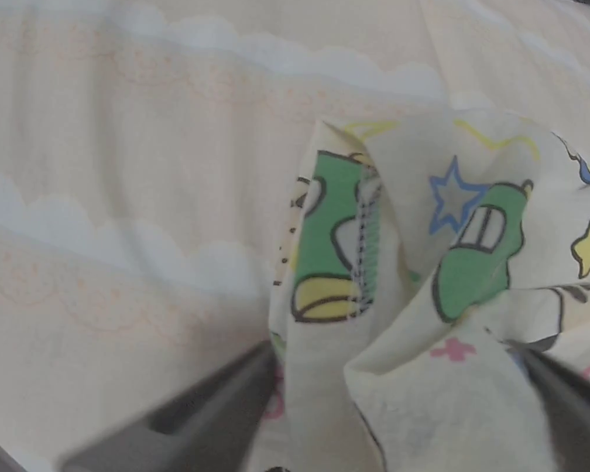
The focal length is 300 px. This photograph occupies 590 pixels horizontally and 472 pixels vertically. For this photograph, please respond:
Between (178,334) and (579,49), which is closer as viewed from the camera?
(178,334)

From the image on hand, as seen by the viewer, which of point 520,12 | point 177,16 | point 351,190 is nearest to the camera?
point 351,190

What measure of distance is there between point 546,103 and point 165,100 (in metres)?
0.172

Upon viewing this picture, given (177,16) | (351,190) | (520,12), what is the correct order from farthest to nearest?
(520,12), (177,16), (351,190)

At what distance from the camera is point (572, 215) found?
0.075m

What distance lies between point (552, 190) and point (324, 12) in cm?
11.2

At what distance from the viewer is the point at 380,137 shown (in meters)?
0.079

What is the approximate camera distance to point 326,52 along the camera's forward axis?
0.101m

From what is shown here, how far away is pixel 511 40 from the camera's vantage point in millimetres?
116

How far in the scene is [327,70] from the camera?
99 mm

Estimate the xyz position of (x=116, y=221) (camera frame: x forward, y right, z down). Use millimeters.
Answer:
(86, -51, -3)

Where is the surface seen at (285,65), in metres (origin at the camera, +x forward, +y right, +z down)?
(0.098, -0.006, -0.058)

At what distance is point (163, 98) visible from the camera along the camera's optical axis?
3.64 inches

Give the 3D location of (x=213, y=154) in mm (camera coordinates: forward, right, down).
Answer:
(91, -25, -23)

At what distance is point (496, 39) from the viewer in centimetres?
11.4

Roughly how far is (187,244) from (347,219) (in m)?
0.045

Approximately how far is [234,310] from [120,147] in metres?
0.058

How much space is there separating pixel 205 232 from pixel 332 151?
0.042 m

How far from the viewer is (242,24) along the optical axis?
0.327 feet

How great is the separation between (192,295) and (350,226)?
46 millimetres

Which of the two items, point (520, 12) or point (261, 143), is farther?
point (520, 12)

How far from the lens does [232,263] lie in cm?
8.6

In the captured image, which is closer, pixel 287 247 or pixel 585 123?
pixel 287 247
